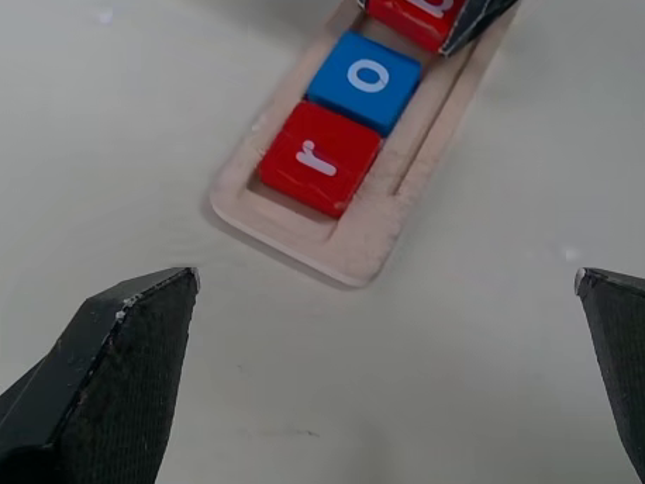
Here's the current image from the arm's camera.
Along the camera's viewing axis, the point at (602,314) is 9.2 cm out.
The estimated depth of the point at (95,327) from the camera is 7.0 cm.
The estimated depth of the point at (217,10) from the camera is 21.6 cm.
The estimated depth of the point at (97,18) from the camera is 21.2 cm.
The range from the camera to the point at (469,102) is 20.2 cm.
From the viewpoint of this photo, the point at (197,80) is 20.3 cm away.
